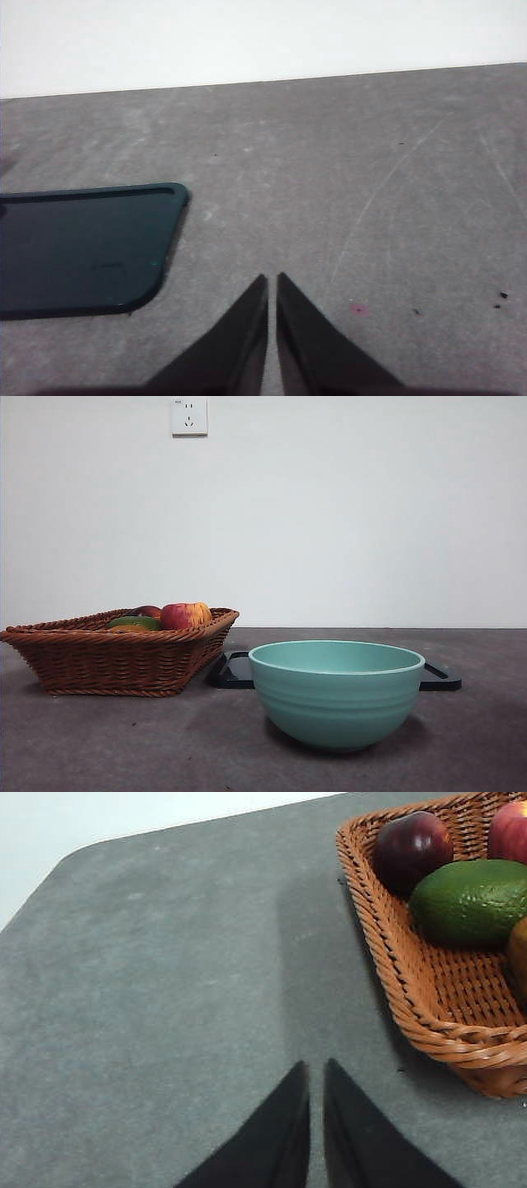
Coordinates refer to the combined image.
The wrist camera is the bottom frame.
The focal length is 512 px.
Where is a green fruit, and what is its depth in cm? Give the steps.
Position in the image: (478, 901)
Edge pixels: (480, 859), (480, 947)
Size in the image = 947 - 859 = 88 px
Physical size ~ 5.6 cm
Depth = focal length * physical size / size in the image = 512 * 5.6 / 88 = 32.6 cm
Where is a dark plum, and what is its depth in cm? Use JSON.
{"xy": [411, 850], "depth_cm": 37.9}
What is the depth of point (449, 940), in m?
0.329
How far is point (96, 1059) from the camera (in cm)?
32.6
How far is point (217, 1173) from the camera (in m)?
0.077
